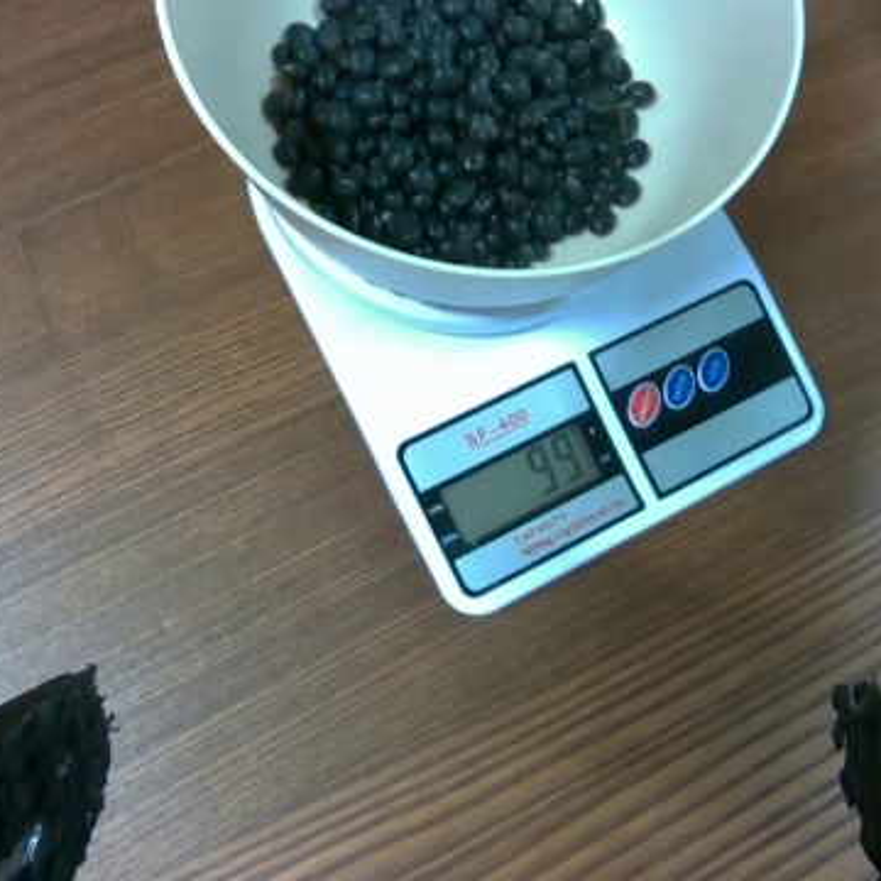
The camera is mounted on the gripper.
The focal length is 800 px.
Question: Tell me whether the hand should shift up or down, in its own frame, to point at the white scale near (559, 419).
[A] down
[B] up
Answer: A

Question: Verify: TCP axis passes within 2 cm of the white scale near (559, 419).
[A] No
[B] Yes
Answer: A

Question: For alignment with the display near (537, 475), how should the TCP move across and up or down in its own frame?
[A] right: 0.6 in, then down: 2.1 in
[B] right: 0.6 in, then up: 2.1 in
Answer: A

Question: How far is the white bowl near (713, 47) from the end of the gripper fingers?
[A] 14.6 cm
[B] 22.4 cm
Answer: B

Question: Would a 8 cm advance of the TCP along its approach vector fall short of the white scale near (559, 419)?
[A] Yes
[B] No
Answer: A

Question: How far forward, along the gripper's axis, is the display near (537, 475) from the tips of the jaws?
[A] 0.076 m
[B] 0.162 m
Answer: B

